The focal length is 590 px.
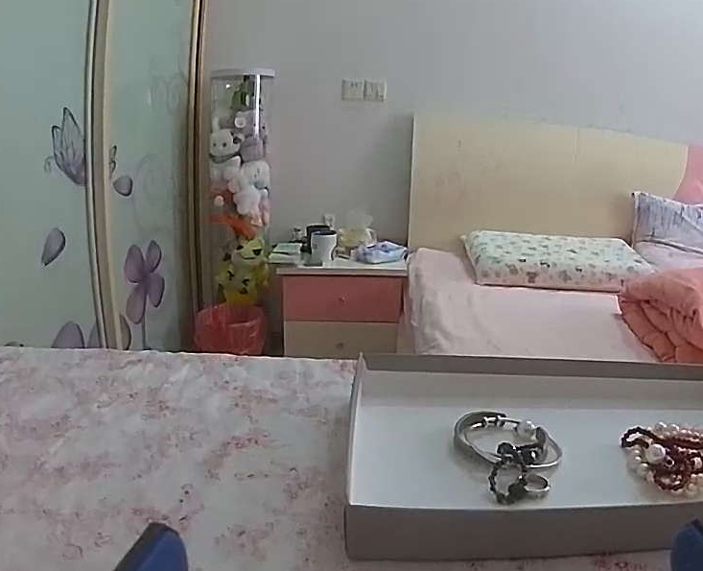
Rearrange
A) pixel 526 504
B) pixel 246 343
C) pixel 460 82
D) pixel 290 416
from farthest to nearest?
1. pixel 460 82
2. pixel 246 343
3. pixel 290 416
4. pixel 526 504

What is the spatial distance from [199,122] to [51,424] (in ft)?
6.901

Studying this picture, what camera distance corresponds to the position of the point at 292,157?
2.371 meters

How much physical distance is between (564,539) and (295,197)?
2.222 m

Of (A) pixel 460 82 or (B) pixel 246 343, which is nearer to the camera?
(B) pixel 246 343

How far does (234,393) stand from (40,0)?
1.219 m

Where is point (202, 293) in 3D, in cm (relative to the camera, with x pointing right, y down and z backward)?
(-63.9, 2.2, -248.2)

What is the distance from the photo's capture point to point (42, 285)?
1305 millimetres

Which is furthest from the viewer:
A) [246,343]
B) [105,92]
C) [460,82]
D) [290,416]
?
[460,82]

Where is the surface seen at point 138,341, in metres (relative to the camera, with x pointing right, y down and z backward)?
(-0.705, 0.165, -1.853)

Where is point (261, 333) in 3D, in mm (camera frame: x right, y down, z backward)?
(-329, 169, -2127)

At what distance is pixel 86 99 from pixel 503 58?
5.210 feet

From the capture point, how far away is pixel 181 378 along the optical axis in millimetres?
499

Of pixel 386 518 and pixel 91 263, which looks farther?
pixel 91 263

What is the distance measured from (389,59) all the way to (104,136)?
1.219 metres

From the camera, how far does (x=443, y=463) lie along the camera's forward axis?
0.366 m

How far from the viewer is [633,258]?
198.8 centimetres

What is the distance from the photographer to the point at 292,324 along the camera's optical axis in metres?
2.163

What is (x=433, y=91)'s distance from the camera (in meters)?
2.282

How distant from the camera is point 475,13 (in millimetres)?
2193

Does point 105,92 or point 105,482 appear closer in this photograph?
point 105,482

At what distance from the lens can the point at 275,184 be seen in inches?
94.49

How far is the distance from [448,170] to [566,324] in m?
0.929
